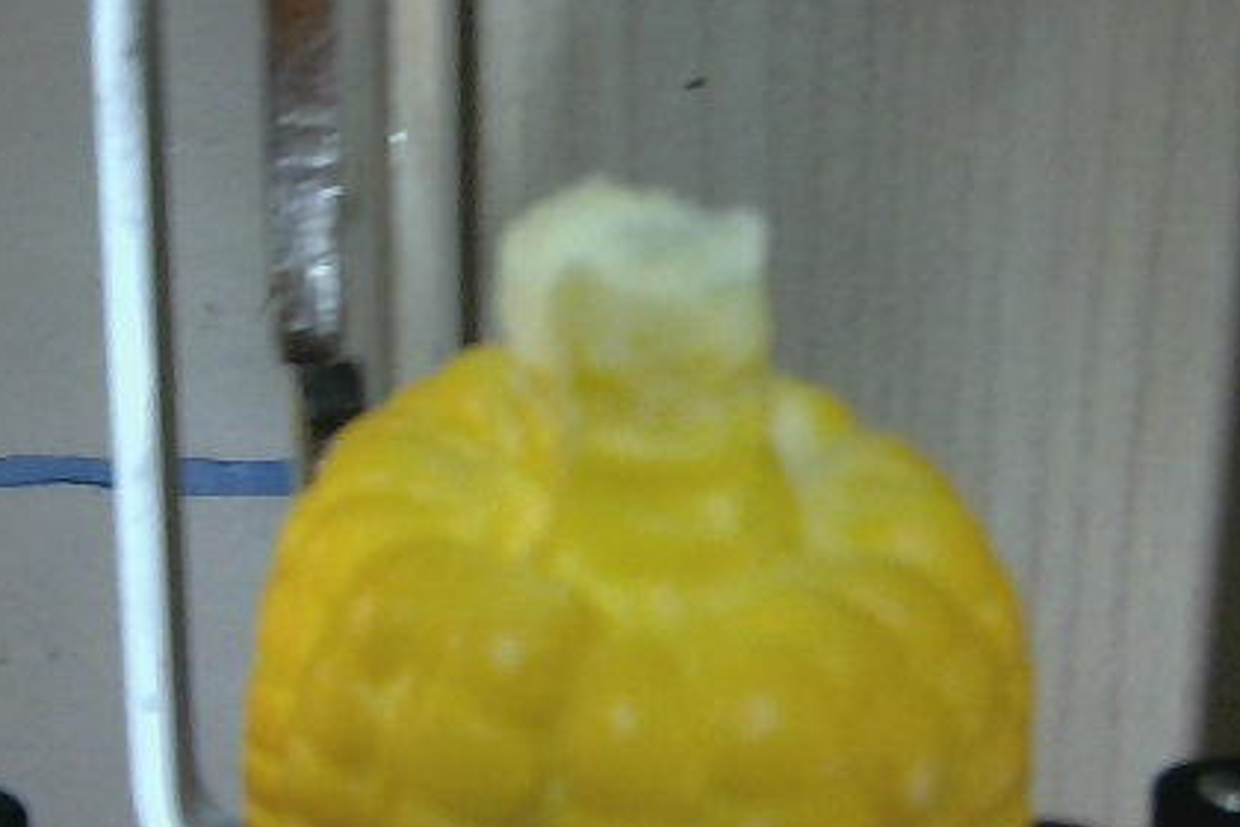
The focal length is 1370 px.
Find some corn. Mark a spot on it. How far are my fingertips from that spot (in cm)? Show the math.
Where the fingertips would meet: pixel (568, 724), depth ~ 16.0 cm
Corn: pixel (642, 642), depth ~ 10.2 cm
Forward = object depth - fingertip depth = 10.2 - 16.0 = -5.8 cm
Right of the fingertips ~ 0.1 cm
Down from the fingertips ~ -2.7 cm
Straight-line distance = sqrt(forward**2 + right**2 + down**2) = sqrt((-5.8)**2 + 0.1**2 + (-2.7)**2) = 6.4 cm
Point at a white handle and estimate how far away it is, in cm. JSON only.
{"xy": [149, 515], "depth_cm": 22.2}
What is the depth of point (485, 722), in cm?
9.7
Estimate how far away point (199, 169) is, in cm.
36.2
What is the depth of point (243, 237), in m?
0.36
